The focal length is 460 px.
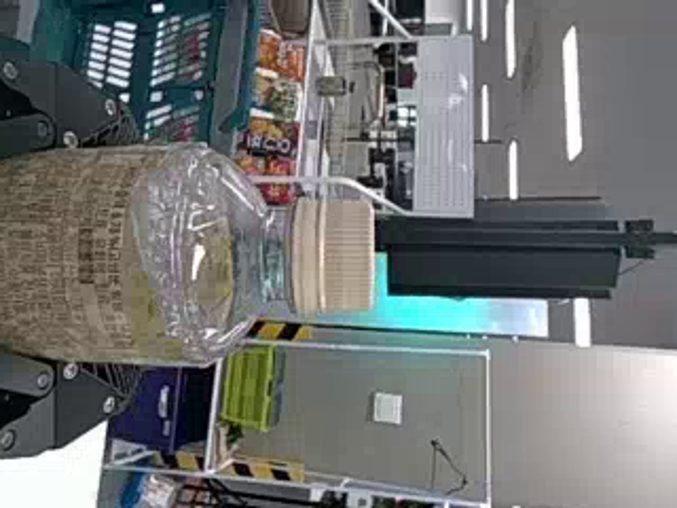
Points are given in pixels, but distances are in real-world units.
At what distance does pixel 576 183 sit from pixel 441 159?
3.090 metres

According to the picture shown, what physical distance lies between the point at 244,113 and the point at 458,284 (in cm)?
116.1

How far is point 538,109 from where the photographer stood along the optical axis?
17.828ft

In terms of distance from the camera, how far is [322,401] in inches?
85.47

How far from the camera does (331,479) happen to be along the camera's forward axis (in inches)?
80.87

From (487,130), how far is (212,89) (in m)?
7.824

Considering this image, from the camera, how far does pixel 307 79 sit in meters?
1.458

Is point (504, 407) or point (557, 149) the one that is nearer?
point (504, 407)

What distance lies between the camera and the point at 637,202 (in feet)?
10.238

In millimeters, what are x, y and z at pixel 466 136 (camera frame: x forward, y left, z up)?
(1575, -430, 398)

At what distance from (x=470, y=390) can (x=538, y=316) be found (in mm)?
463

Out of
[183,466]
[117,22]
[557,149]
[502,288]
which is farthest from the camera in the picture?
[557,149]

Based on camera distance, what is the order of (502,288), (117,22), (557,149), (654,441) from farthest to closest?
(557,149) → (654,441) → (502,288) → (117,22)

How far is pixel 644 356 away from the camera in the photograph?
2.008 m

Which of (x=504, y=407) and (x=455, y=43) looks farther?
(x=504, y=407)

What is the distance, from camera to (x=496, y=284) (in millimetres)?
1524

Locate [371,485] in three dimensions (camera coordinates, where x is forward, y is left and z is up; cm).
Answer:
(196.5, -13.6, -98.9)

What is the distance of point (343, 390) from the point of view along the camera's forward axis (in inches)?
85.33

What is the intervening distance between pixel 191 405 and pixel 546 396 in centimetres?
152.6

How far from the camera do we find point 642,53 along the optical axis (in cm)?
326.4

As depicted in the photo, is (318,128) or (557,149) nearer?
(318,128)

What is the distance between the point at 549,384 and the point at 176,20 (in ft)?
6.687

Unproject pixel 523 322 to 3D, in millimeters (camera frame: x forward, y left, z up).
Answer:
(2151, -846, -316)
